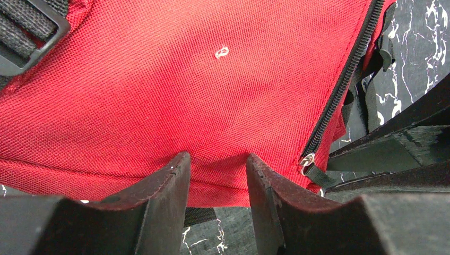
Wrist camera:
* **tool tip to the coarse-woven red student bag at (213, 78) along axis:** 2.3 cm.
